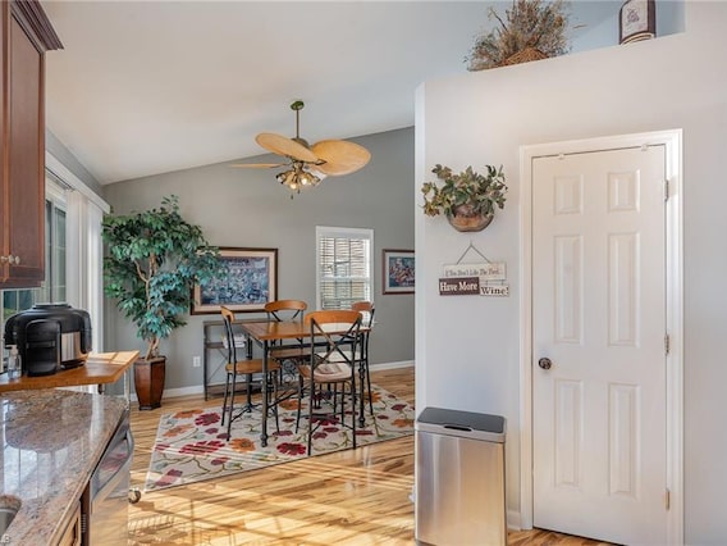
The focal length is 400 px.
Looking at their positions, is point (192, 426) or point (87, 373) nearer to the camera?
point (87, 373)

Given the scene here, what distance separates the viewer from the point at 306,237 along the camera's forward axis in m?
5.26

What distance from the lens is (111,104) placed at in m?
2.56

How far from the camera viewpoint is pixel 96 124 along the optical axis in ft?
9.14

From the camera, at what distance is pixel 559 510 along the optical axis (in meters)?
2.14

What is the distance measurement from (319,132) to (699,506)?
4387 mm

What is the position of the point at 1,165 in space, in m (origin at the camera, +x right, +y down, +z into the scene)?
(-1.20, -0.36, 1.33)

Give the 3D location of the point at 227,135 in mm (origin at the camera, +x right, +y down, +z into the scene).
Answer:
(-1307, -1321, 3818)

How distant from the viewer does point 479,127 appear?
2.29 meters

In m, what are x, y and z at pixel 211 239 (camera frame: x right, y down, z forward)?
(-1.79, -0.40, 4.70)

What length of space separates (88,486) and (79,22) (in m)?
1.89

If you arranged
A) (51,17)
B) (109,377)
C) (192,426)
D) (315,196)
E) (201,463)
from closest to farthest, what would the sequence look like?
(51,17) < (109,377) < (201,463) < (192,426) < (315,196)

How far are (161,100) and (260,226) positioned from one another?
2.34 meters

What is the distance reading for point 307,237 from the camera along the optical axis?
5264mm

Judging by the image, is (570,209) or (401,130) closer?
(570,209)

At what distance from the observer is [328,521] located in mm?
2292

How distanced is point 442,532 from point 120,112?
127 inches

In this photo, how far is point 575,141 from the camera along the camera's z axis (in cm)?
208

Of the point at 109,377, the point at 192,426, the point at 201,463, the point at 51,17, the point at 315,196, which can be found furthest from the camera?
the point at 315,196

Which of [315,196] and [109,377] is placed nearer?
[109,377]

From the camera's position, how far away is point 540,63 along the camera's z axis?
217cm

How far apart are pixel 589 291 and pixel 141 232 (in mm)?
4040

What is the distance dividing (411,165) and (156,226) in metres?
3.60
